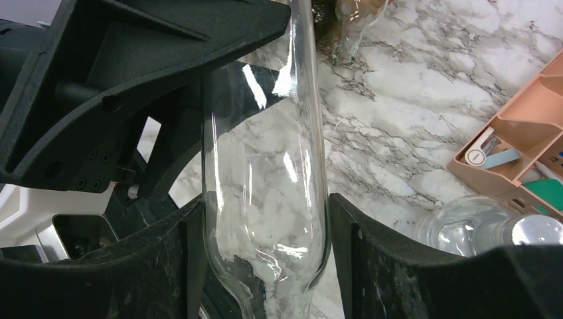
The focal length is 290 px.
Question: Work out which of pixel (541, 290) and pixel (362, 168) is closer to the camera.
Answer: pixel (541, 290)

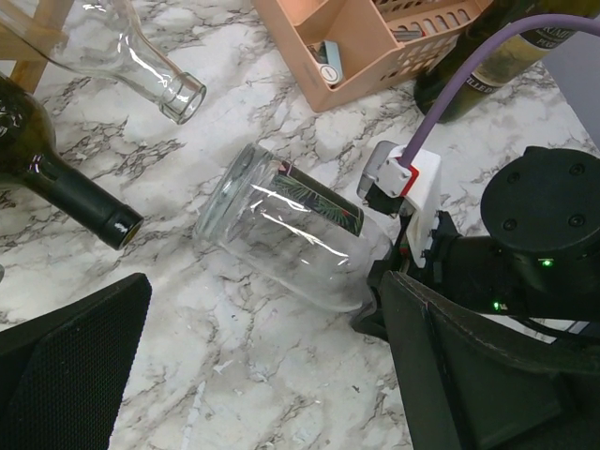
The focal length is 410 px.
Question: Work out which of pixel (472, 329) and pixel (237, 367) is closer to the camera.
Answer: pixel (472, 329)

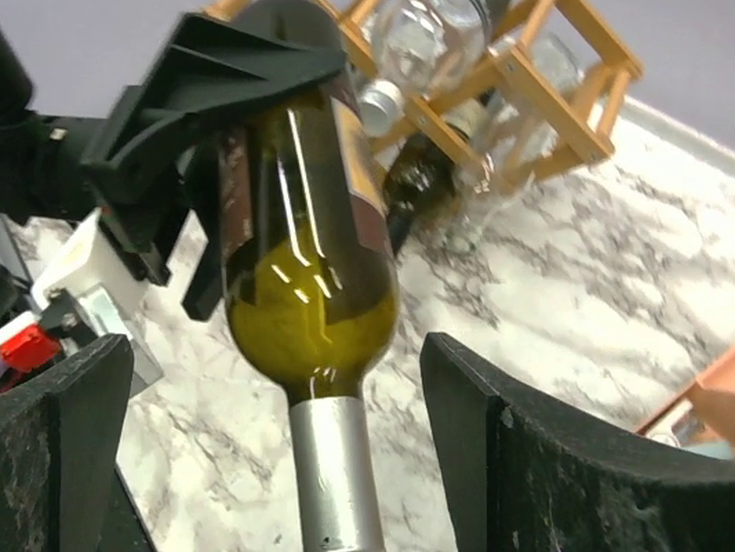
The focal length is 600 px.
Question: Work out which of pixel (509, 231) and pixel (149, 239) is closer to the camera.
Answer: pixel (149, 239)

